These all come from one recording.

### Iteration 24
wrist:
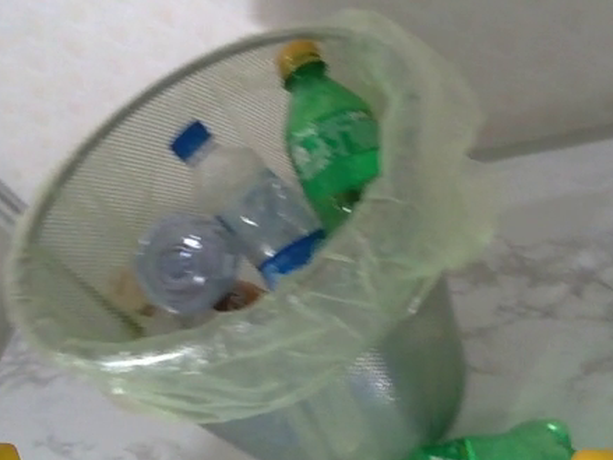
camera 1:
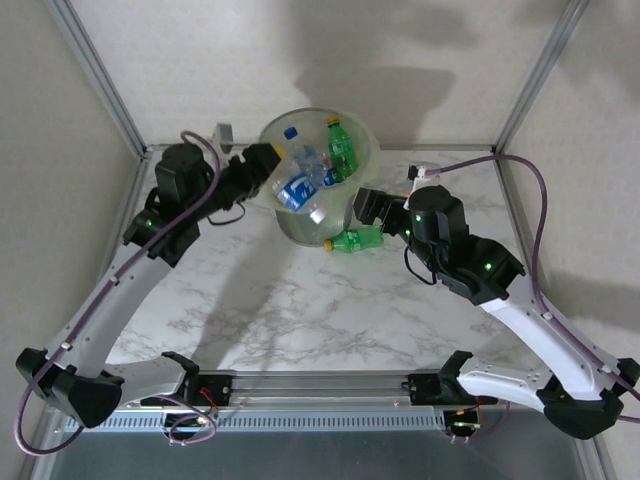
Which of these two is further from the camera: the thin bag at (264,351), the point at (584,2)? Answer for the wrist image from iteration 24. the point at (584,2)
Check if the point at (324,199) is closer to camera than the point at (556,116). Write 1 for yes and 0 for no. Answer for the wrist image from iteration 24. 1

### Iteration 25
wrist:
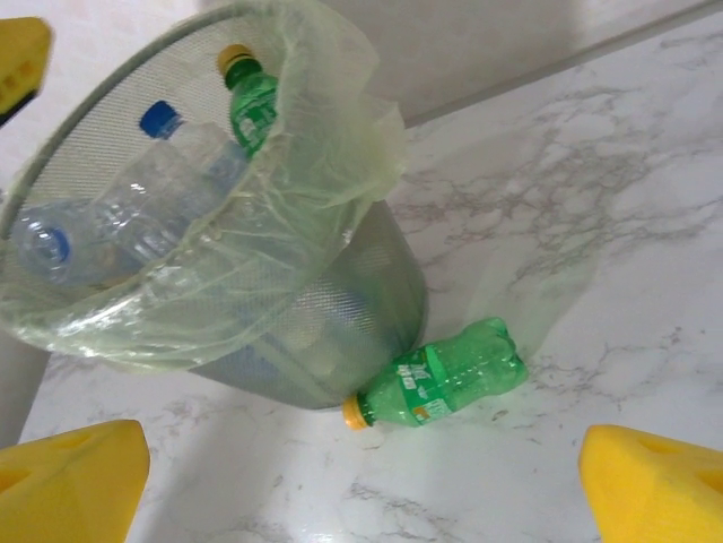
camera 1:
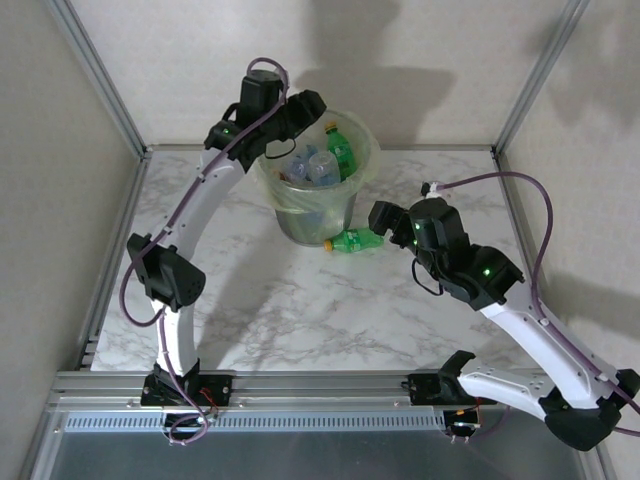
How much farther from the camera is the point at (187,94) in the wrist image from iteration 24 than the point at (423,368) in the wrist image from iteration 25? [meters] 0.063 metres
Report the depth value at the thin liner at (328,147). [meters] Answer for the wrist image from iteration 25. ~0.221 metres
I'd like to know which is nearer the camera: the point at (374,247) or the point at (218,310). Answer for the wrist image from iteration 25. the point at (218,310)
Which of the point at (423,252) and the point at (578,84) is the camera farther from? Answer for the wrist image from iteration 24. the point at (578,84)
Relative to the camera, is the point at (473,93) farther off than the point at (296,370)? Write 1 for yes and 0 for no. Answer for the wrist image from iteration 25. 1
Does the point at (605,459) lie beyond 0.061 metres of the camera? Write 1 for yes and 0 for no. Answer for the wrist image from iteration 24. 1
